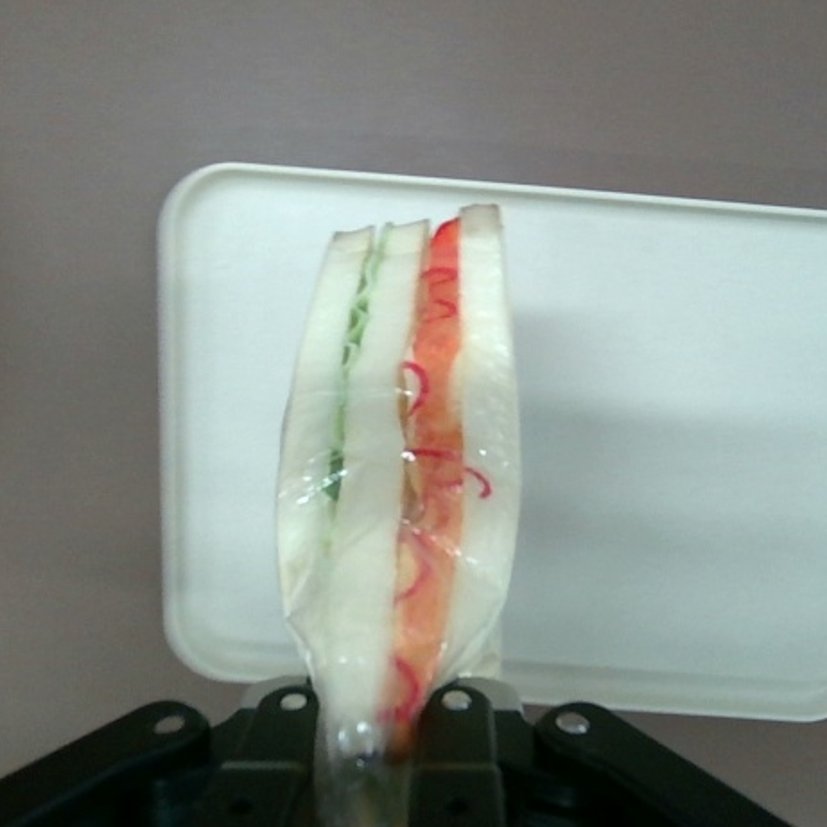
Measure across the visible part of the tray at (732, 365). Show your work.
Physical span ≈ 26.9 cm
Opposite edges: (529, 700), (566, 190)
Span in the image = √((566 − 529)² + (700 − 190)²) = 511 px
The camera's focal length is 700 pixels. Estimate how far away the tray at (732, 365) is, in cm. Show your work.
Distance = focal length × physical span / span in the image = 700 × 26.9 / 511 = 36.8 cm
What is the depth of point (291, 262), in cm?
33.6
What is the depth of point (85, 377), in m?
0.353
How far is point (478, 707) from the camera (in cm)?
11.5
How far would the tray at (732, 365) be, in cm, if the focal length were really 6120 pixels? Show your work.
Distance = focal length × physical span / span in the image = 6120 × 26.9 / 511 = 322.2 cm
